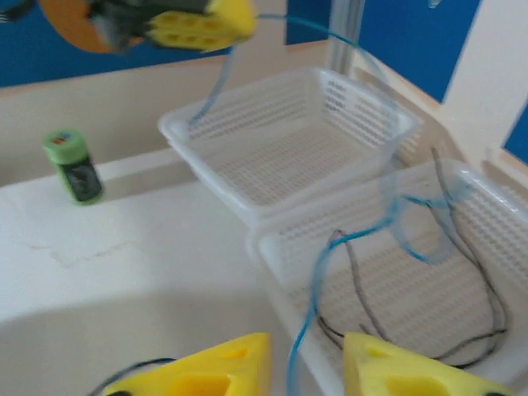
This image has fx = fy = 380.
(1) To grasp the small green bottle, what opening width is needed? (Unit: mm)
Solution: 46 millimeters.
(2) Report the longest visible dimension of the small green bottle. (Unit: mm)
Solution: 112 millimeters.
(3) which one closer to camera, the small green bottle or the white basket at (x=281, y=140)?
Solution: The small green bottle.
